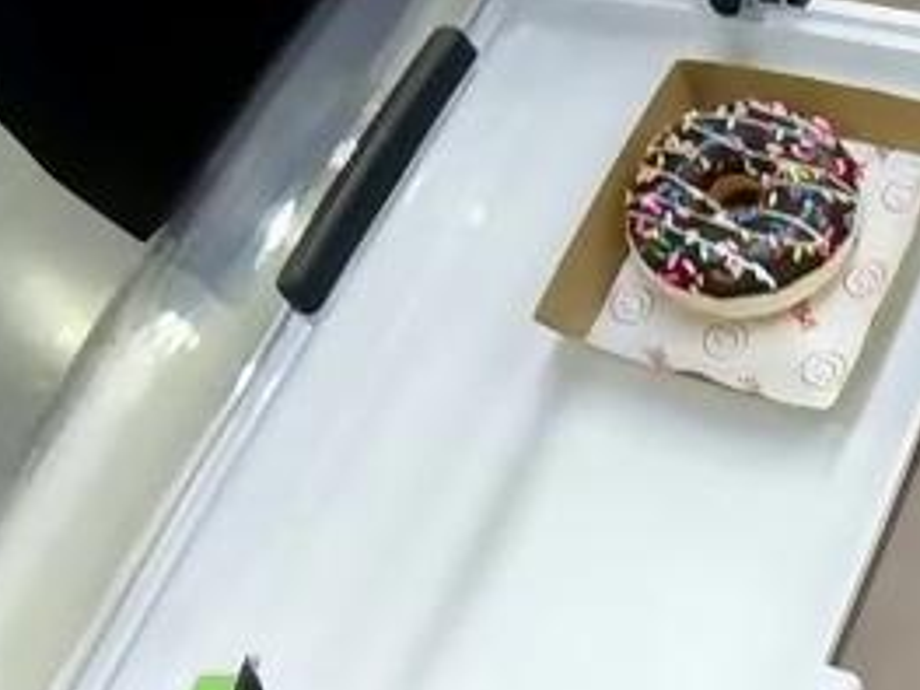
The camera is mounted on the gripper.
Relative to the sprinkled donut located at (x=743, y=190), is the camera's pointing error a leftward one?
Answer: yes
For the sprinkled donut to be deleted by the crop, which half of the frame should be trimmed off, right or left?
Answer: right
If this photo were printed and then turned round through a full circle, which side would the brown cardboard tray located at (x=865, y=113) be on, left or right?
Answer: right
